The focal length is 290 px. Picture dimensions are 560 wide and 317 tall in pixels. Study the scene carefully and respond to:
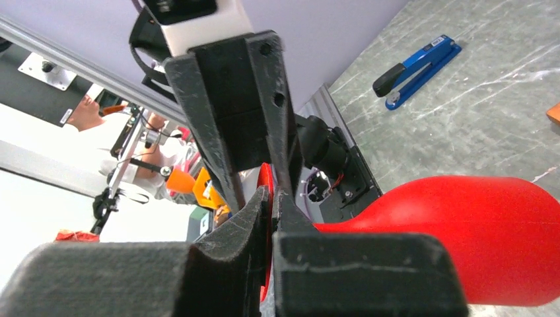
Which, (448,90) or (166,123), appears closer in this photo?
(448,90)

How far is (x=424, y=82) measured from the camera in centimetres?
51.0

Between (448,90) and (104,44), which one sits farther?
(104,44)

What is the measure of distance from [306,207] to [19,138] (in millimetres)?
3213

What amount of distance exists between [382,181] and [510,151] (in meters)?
0.19

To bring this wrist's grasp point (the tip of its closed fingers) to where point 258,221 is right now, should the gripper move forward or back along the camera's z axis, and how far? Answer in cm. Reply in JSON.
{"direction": "back", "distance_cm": 5.3}

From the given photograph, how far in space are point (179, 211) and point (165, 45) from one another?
3139 mm

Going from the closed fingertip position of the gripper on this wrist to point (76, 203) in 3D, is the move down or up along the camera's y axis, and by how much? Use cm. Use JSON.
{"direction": "down", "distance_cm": 44.5}

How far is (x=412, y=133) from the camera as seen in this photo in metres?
0.48

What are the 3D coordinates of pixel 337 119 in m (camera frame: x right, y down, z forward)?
(0.121, -0.089, 0.670)

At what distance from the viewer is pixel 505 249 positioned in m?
0.15

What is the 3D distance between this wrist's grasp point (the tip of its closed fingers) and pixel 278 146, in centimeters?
4.2

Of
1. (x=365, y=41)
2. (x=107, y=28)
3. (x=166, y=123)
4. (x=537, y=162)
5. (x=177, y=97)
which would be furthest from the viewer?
(x=166, y=123)

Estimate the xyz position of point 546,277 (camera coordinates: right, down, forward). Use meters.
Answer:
(0.135, 0.062, 0.147)

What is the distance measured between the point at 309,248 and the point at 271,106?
0.16 meters

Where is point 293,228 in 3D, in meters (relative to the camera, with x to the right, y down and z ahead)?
(0.003, 0.022, 0.087)

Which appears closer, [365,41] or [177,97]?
[177,97]

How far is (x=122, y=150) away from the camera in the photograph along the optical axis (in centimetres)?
90.0

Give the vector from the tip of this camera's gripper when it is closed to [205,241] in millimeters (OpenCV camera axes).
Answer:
(-16, 4, -72)

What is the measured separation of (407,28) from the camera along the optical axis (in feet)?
2.03

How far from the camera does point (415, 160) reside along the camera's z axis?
0.46 metres

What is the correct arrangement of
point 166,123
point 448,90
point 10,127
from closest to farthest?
point 448,90 → point 166,123 → point 10,127

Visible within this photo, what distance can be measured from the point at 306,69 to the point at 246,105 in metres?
0.59

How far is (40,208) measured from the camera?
258.1 cm

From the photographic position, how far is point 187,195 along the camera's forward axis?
4.256 feet

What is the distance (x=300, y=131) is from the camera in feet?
1.64

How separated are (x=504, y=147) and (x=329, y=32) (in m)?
0.48
